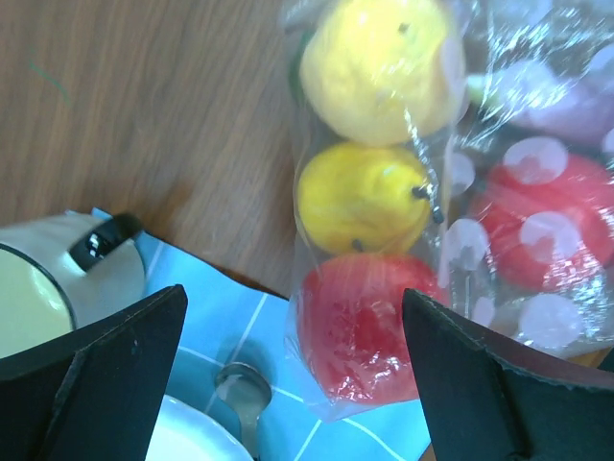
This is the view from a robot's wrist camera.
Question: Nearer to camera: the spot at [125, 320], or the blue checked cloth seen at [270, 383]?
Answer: the spot at [125, 320]

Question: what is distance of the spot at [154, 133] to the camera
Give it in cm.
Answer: 24.4 centimeters

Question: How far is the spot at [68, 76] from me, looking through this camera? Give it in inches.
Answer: 9.3 inches

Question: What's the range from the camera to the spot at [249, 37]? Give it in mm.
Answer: 229 millimeters

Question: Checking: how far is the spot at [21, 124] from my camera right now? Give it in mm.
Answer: 245 millimeters

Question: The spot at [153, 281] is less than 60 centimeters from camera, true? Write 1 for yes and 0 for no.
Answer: 1

